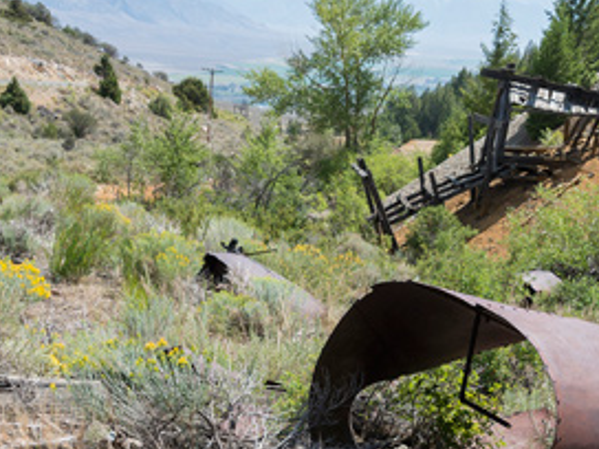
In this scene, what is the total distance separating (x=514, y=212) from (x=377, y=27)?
19.0m

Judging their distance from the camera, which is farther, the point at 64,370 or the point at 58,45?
the point at 58,45

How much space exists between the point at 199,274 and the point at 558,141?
1827 cm

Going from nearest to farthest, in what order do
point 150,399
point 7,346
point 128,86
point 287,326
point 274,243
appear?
point 150,399, point 7,346, point 287,326, point 274,243, point 128,86

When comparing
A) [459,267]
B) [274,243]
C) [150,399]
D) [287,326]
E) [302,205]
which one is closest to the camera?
[150,399]

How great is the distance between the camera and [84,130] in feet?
141

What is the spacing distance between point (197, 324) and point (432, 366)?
2120 mm

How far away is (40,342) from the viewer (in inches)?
236

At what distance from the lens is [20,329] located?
5.89 meters

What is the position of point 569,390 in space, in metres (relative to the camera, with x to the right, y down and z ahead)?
(1.20, 0.74, 3.55)

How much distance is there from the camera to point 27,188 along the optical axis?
52.4ft

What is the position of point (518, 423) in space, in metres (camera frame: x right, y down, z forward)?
(1.39, 1.27, 5.11)

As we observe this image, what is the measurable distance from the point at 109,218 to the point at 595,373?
7.52 m

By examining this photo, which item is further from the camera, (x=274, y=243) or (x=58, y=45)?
(x=58, y=45)

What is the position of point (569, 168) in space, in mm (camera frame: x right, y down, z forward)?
(6901, -1475, 20847)

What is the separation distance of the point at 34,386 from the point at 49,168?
1820 cm

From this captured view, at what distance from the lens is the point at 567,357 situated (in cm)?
368

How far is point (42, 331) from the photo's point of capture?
627 cm

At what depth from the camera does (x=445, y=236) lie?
16.4m

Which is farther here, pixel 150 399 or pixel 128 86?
pixel 128 86

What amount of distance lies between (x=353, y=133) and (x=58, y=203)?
85.3 feet

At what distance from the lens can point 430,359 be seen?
4.94 metres

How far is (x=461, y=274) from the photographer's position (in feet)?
31.6
